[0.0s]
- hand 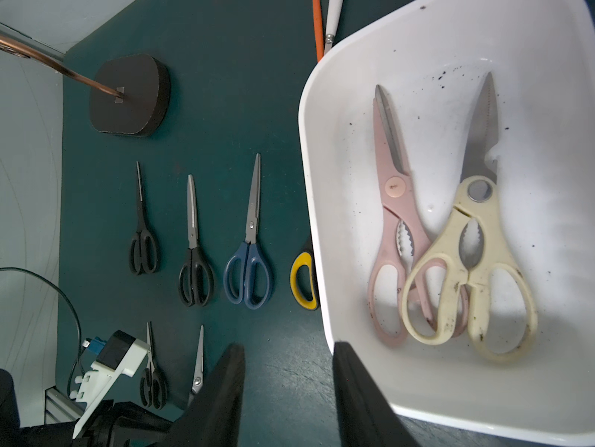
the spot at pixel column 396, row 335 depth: 23 centimeters
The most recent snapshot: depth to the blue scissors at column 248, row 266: 29 centimeters
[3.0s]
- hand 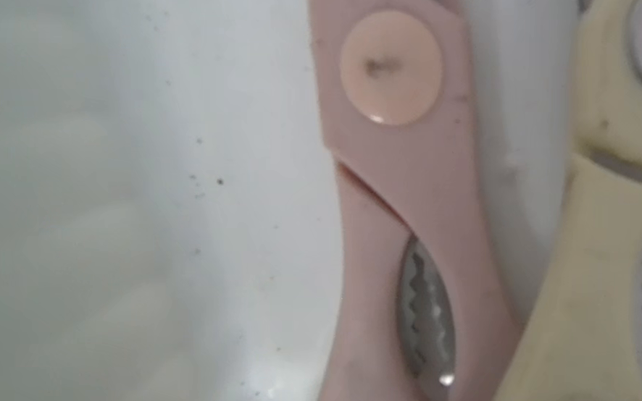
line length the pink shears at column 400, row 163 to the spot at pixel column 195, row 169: 4 centimeters
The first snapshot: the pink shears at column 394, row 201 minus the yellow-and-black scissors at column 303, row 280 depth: -5 centimeters
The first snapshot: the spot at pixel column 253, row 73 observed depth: 31 centimeters
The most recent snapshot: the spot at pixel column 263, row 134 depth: 10 centimeters
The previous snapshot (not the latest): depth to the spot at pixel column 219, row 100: 33 centimeters
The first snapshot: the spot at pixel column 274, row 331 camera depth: 28 centimeters
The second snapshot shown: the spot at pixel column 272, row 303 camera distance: 11 centimeters
